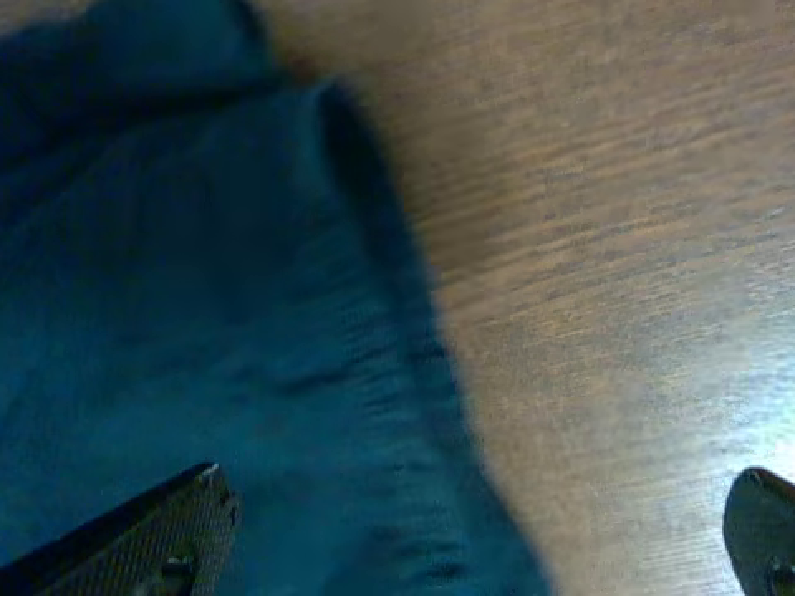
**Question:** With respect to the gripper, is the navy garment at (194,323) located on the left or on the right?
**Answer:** left

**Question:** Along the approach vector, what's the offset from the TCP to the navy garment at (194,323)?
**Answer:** 7.8 cm

